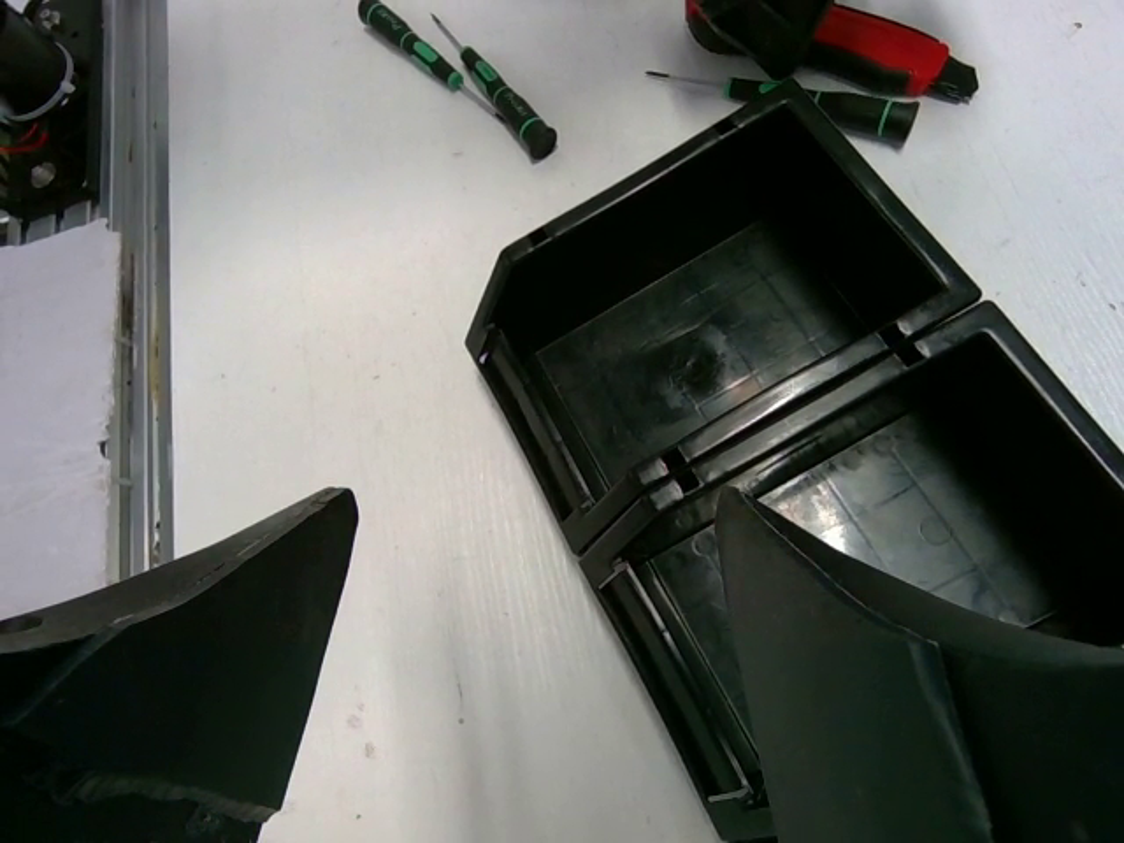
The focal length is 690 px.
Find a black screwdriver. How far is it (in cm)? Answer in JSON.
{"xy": [880, 118], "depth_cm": 33.8}
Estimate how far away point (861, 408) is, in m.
0.251
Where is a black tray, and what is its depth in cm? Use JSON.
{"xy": [756, 267], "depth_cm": 34.4}
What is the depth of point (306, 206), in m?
0.428
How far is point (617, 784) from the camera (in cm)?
29.5
